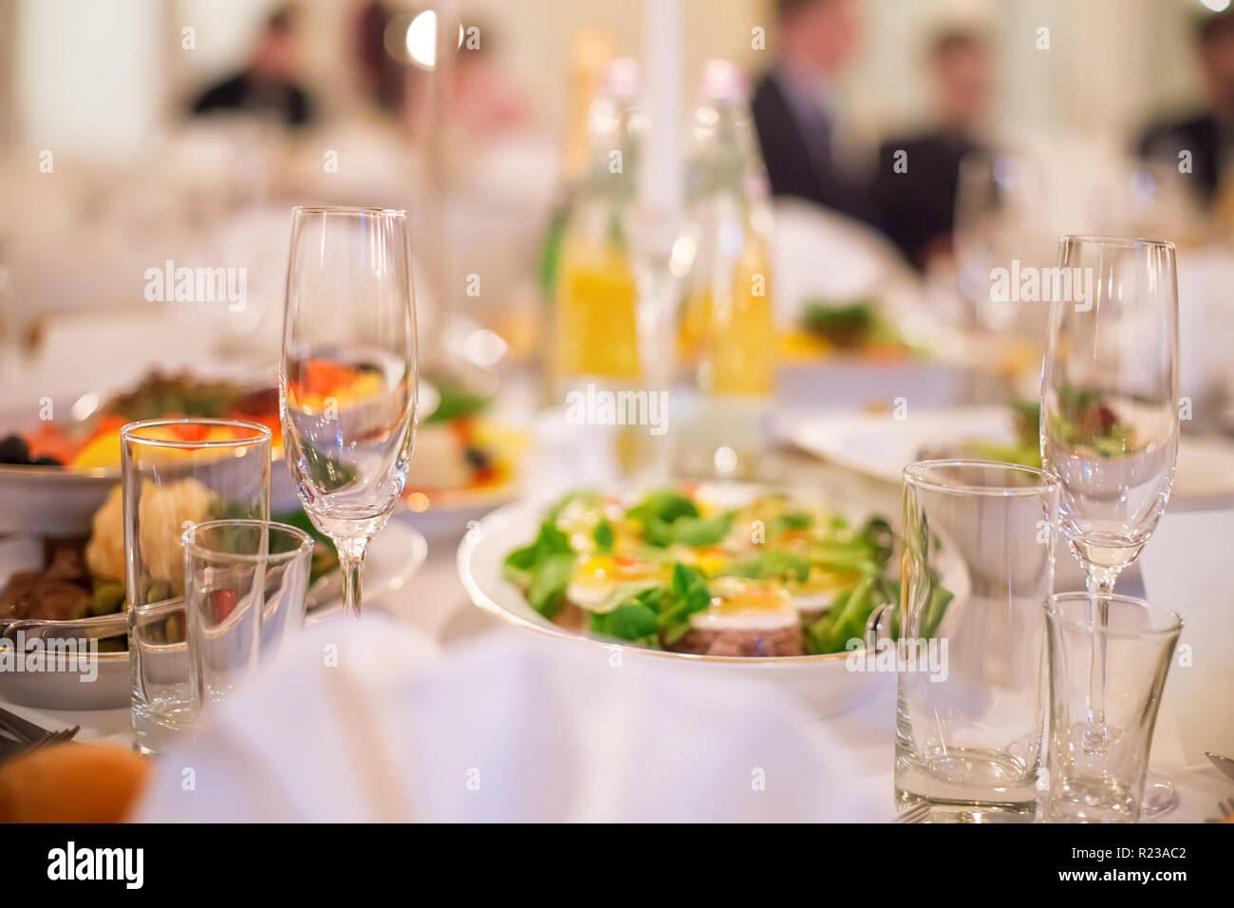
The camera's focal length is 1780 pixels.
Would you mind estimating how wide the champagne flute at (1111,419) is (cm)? 5.5 centimeters
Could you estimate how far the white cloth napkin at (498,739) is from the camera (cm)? 61.0 centimeters
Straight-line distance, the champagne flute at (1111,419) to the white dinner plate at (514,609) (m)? 0.293 meters
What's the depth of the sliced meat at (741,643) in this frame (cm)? 80.5 centimeters
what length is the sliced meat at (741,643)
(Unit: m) 0.063 meters
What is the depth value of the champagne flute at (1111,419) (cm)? 73.3 centimeters
